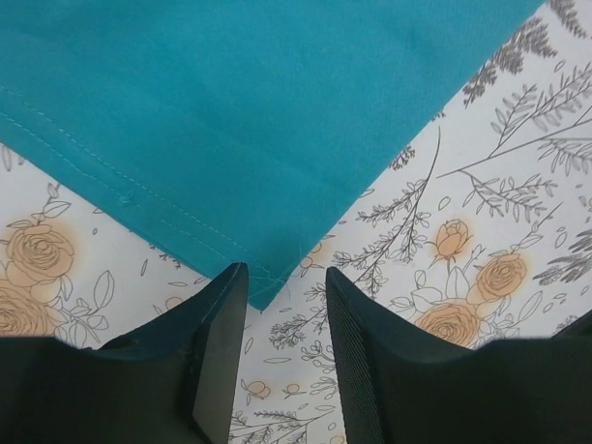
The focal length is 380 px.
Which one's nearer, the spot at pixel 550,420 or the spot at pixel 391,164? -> The spot at pixel 550,420 is closer to the camera.
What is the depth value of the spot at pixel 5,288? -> Its depth is about 16.4 cm.
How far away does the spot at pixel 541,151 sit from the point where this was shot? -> The spot at pixel 541,151 sits about 17.3 cm away.
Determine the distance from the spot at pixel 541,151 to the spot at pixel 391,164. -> approx 7.1 cm
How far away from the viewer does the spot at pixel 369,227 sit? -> About 17.7 cm from the camera.
